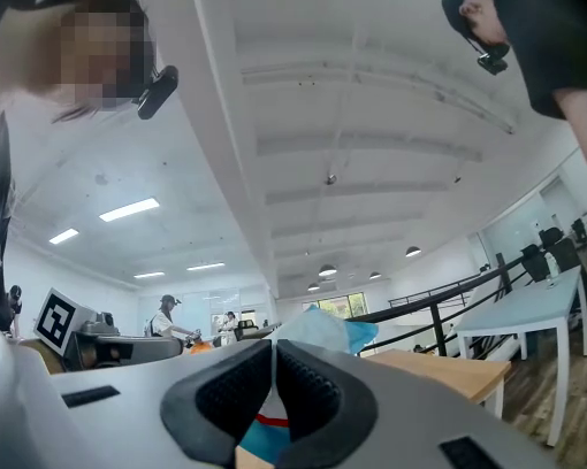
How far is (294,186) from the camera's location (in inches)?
157.92

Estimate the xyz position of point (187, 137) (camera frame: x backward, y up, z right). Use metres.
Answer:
(-2.413, 1.655, -1.703)

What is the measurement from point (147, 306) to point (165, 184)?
5.370 metres

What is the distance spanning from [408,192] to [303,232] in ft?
11.137

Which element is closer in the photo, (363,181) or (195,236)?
(363,181)

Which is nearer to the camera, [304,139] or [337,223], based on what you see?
[304,139]

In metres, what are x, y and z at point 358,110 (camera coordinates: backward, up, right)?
(-2.539, 2.051, 1.083)

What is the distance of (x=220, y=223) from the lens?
472.2 cm

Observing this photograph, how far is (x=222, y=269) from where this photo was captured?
6489 mm

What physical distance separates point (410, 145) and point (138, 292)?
10.142m

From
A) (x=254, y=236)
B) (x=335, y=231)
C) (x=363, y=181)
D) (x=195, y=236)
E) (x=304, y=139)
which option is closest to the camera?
(x=254, y=236)

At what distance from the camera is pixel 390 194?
4730 mm

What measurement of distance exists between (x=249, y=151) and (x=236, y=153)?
5.984 feet

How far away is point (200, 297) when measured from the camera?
570.8cm

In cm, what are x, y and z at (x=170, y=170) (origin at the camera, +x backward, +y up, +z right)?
(-285.1, 130.5, -233.2)

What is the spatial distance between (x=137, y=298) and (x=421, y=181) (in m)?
10.947

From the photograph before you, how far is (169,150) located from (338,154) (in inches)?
121.73

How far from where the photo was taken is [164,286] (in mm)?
5752

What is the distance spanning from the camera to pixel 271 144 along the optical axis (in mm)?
2897

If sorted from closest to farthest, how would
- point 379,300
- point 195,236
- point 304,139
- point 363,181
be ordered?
point 304,139, point 363,181, point 195,236, point 379,300

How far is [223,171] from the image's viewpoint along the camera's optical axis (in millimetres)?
1320

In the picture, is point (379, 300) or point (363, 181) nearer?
point (363, 181)

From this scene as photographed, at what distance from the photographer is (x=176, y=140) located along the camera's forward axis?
240.1 centimetres
